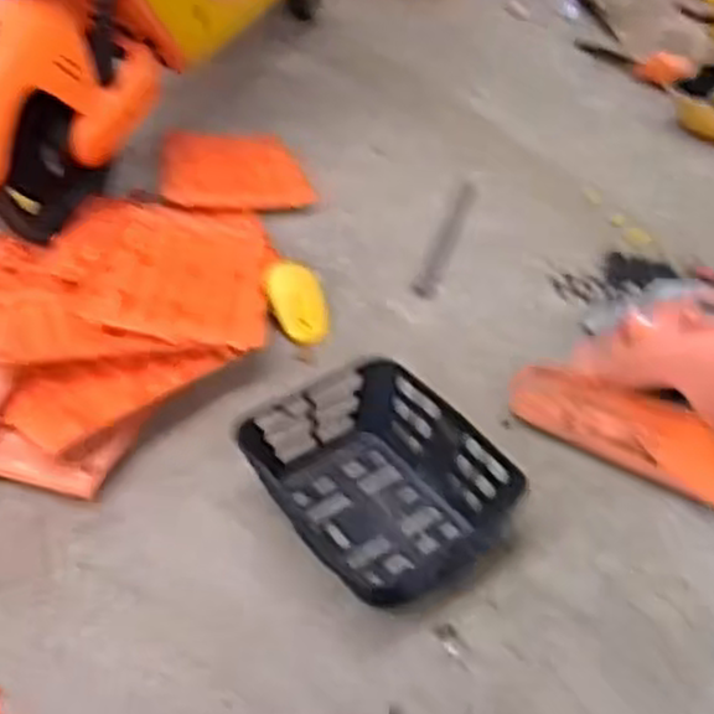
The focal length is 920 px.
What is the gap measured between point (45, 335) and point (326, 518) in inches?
18.79

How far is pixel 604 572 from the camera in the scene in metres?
1.202

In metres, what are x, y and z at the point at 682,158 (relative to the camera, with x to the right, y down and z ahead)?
(0.690, -0.423, 1.898)

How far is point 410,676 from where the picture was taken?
105.3 cm

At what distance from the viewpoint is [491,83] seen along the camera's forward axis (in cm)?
211.5

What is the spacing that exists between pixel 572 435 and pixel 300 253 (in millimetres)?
573

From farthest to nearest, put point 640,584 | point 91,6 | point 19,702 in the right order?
1. point 91,6
2. point 640,584
3. point 19,702

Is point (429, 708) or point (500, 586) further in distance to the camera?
point (500, 586)

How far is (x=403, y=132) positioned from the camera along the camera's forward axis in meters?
1.946

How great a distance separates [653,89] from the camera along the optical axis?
6.776 feet

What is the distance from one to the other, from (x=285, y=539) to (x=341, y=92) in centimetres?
118.9

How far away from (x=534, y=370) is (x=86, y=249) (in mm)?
725

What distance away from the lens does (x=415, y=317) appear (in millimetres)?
1532

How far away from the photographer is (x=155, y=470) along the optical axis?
121.1 cm

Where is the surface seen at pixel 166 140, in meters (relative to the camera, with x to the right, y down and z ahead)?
(-0.369, -0.424, 1.784)

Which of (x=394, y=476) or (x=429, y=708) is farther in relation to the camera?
(x=394, y=476)

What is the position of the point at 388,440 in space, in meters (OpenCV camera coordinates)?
(0.047, 0.117, 1.317)

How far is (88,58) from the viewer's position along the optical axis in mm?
1463

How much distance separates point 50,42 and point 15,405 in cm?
56.3

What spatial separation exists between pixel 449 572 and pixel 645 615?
0.858 feet

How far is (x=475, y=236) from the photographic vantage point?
170.0 cm

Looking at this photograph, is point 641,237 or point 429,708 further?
point 641,237

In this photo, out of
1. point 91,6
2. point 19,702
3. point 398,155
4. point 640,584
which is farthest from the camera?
point 398,155
